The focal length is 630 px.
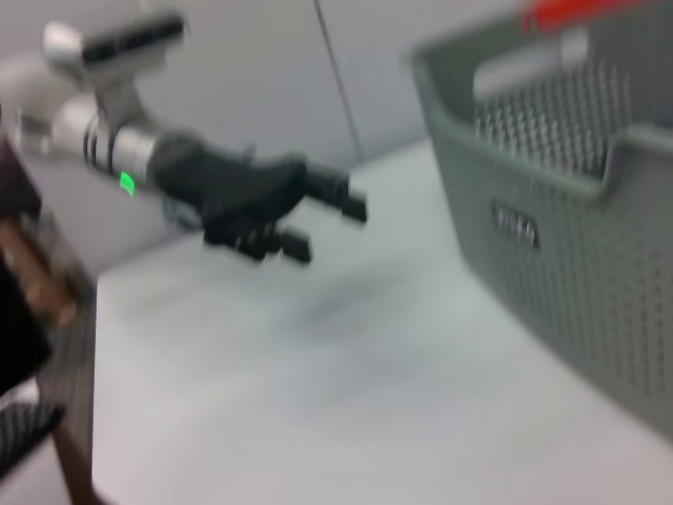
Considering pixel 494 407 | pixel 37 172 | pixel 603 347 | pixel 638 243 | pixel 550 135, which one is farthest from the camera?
pixel 37 172

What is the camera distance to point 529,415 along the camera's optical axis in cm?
41.3

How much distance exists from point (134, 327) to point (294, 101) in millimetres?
356

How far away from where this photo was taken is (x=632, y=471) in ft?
1.165

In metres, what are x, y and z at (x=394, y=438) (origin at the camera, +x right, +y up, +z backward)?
(0.035, -0.124, -0.431)

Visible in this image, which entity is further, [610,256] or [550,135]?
[550,135]

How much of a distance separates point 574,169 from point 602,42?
115 mm

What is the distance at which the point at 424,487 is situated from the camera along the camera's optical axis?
0.388 metres

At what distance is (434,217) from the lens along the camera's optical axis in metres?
0.711

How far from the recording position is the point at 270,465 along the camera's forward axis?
443 millimetres

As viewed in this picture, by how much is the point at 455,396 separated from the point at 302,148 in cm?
50.2

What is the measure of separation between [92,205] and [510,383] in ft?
1.911

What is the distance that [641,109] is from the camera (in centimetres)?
59.1

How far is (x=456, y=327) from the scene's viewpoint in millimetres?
518

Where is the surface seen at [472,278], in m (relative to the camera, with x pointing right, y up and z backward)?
(0.117, -0.021, -0.574)

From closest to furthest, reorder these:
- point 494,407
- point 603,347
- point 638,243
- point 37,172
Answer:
point 638,243 < point 603,347 < point 494,407 < point 37,172

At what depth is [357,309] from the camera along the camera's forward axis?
586mm

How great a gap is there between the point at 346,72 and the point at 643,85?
38.3 cm

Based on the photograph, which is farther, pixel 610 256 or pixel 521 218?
pixel 521 218

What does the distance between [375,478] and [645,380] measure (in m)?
0.171

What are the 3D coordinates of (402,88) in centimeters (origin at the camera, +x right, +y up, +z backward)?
(8.1, 22.7, -87.4)

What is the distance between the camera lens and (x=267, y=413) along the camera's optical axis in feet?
1.616
